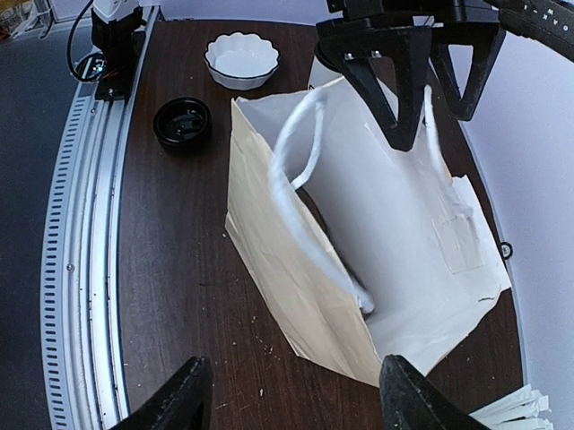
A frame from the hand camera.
- Tell me how far into the scene point column 438, row 376 sits, measured from the camera.
(1) 409 millimetres
(2) 270 millimetres
- 1
- Tell me how far into the scene point column 28, row 153 sits, measured from the camera.
(1) 384 millimetres
(2) 672 millimetres
(3) 219 millimetres
- 1
- Tell me how far into the scene point column 454, row 63 sits, measured from the camera.
(1) 653 millimetres
(2) 374 millimetres
(3) 214 millimetres
(4) 1141 millimetres
- 1
- Tell me how far into the scene point column 65, row 163 sits, measured from the camera.
(1) 181 millimetres
(2) 397 millimetres
- 2
- Tell me how far into the scene point column 352, row 24 sits, measured from the camera.
(1) 131 millimetres
(2) 92 millimetres
(3) 187 millimetres
- 1
- Tell me how far into the scene point column 522, row 26 sits, measured from the camera.
(1) 198 millimetres
(2) 135 millimetres
(3) 92 millimetres
(4) 291 millimetres
- 3
